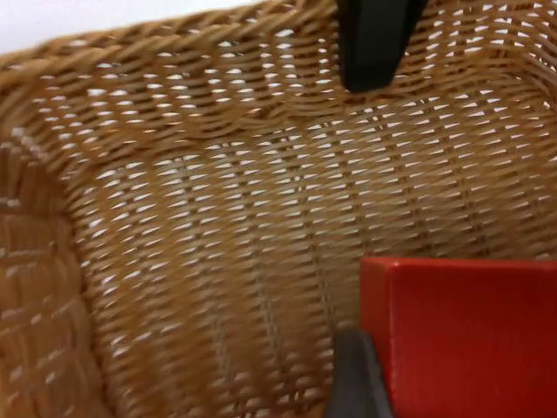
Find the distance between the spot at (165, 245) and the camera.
25.9 cm
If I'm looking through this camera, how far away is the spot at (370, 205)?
26.8 cm
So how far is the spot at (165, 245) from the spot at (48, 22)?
20.0 cm
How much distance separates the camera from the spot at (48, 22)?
35.6 cm
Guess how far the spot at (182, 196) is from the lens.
26.6 cm
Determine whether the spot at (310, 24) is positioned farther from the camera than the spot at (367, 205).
no
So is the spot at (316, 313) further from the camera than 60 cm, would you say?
no
